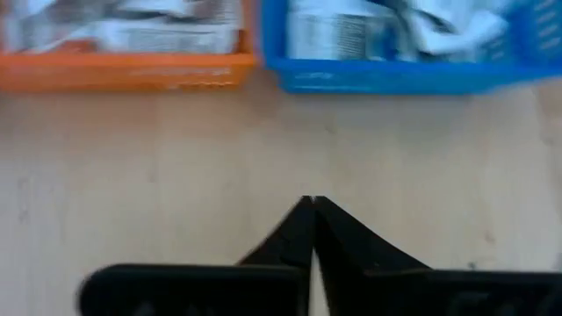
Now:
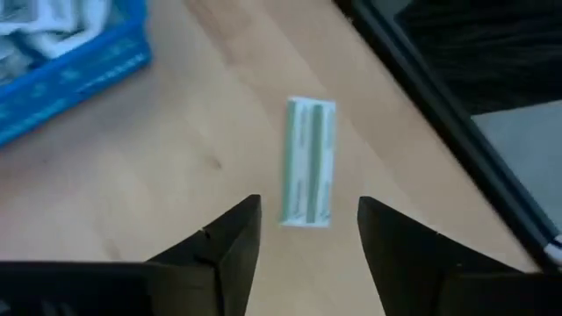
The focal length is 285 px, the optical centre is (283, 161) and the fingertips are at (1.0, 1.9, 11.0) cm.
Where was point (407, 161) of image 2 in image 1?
out of view
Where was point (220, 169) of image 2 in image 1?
[492, 244]
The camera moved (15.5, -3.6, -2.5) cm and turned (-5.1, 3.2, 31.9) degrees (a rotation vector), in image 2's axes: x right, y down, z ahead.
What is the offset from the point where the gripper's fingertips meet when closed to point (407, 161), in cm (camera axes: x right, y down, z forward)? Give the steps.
In image 1: out of view, so can't triangulate
Depth: about 23.3 cm
Right of the camera = (x - centre x) * depth / focal length = (407 - 283) * 23.3 / 285 = 10.1 cm
Down from the camera = (y - centre y) * depth / focal length = (161 - 161) * 23.3 / 285 = 0.0 cm
Offset = (right, down, depth) - fingertips = (10.1, 0.0, 23.3) - (1.0, 1.9, 11.0) = (9.1, -1.9, 12.3) cm
Between the fingers? no
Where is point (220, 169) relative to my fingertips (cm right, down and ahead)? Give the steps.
In image 1: (492, 244)
Lens distortion: small
Corrected for the turn = (492, 244) rotated by (5.1, -3.2, -31.9) degrees = (473, 103)
Parallax in x = 473 - 220 = 253 px
Pixels from centre = 473 - 283 = 190 px
Depth = (focal length * move right - pixels from centre * move ahead) / parallax = (285 * 15.5 - 190 * (-2.5)) / 253 = (4417.5 - (-475)) / 253 = 4892.5 / 253 = 19.3 cm
Right of the camera = (x - centre x) * depth / focal length = (220 - 283) * 19.3 / 285 = -4.3 cm
Down from the camera = (y - centre y) * depth / focal length = (169 - 161) * 19.3 / 285 = 0.5 cm
Offset = (right, down, depth) - fingertips = (-4.3, 0.5, 19.3) - (1.0, 1.9, 11.0) = (-5.3, -1.4, 8.3) cm
Between the fingers? no
